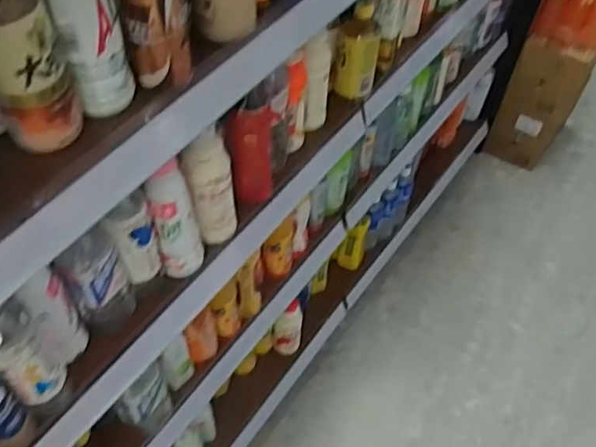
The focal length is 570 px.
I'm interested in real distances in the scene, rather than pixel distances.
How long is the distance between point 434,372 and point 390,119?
2.425 ft

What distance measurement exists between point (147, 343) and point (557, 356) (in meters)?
1.346

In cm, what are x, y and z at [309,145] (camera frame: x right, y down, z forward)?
(1.6, -13.2, 102.0)

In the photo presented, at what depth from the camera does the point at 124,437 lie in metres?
0.940

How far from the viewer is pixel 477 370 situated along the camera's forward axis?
1656mm

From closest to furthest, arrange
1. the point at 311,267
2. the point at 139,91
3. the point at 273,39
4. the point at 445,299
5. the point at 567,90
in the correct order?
the point at 139,91
the point at 273,39
the point at 311,267
the point at 445,299
the point at 567,90

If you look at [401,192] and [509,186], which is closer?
[401,192]

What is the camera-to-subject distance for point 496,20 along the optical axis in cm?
178.0

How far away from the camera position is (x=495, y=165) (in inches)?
89.09

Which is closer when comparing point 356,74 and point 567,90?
point 356,74

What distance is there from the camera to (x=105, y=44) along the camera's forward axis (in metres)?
0.526

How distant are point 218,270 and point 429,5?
0.761 metres

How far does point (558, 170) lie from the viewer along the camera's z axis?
223.8cm

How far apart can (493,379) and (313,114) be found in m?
1.037

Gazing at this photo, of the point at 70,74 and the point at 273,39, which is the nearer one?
the point at 70,74

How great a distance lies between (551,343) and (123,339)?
4.575 feet

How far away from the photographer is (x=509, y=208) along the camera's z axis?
2.092m

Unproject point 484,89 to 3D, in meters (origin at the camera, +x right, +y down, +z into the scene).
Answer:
(0.603, -0.430, 2.002)

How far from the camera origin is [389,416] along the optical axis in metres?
1.542

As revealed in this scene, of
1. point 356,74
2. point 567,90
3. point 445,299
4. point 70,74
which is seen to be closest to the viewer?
point 70,74

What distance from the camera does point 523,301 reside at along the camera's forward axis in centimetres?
181.5

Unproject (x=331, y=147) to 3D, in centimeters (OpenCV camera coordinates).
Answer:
(5.6, -13.1, 105.2)

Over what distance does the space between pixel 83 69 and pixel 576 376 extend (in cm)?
159.2
